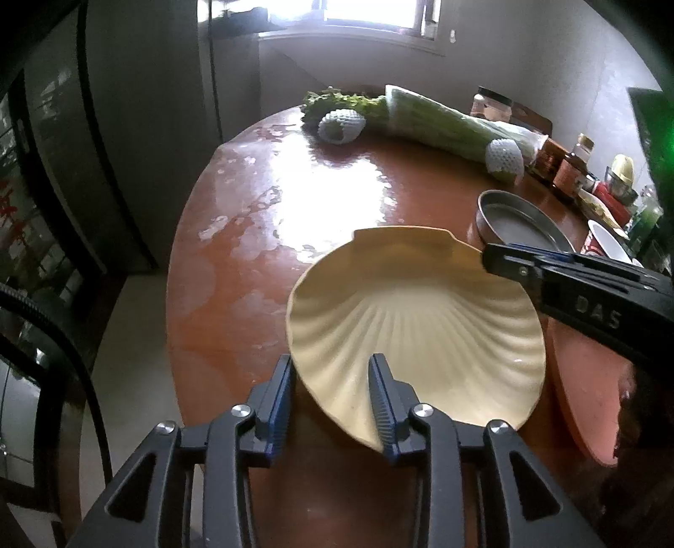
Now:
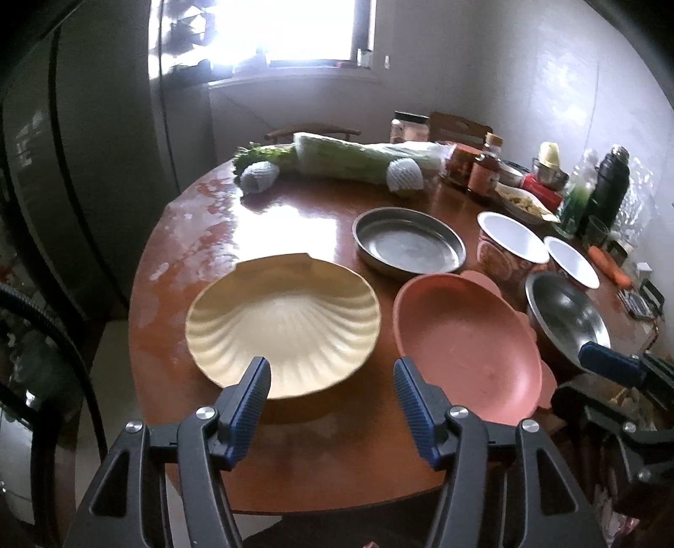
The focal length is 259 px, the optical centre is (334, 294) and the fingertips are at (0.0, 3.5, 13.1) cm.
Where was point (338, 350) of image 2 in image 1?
[497, 374]
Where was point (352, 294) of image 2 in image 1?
[501, 296]
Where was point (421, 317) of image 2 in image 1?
[559, 333]
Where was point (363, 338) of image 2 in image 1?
[527, 361]
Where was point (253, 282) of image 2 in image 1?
[371, 258]
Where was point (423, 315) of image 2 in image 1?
[560, 331]
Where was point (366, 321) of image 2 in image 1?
[525, 337]
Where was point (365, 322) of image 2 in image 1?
[524, 338]
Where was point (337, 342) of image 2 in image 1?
[495, 363]
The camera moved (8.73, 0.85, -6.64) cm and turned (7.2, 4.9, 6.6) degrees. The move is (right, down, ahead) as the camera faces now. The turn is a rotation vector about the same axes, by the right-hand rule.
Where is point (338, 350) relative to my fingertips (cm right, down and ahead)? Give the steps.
Match in image 1: (497, 374)
Lens distortion: too large to triangulate
Depth by eye ~ 19.6 cm
Right of the camera = (x - centre x) * depth / focal length = (338 - 334) * 19.6 / 259 = 0.3 cm
Down from the camera = (y - centre y) * depth / focal length = (350 - 294) * 19.6 / 259 = 4.2 cm
Offset = (right, down, depth) - fingertips = (0.3, 4.2, 19.6) - (0.0, 3.5, 13.1) = (0.3, 0.7, 6.5) cm
Would the fingertips close on that exact spot? no
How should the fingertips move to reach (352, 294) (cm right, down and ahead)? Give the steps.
Match in image 1: (501, 296)
Lens distortion: too large to triangulate
Depth by eye ~ 22.8 cm
Right of the camera = (x - centre x) * depth / focal length = (352 - 334) * 22.8 / 259 = 1.6 cm
Down from the camera = (y - centre y) * depth / focal length = (294 - 294) * 22.8 / 259 = 0.0 cm
Offset = (right, down, depth) - fingertips = (1.6, 0.0, 22.8) - (0.0, 3.5, 13.1) = (1.6, -3.5, 9.7) cm
Would the fingertips close on that exact spot? no
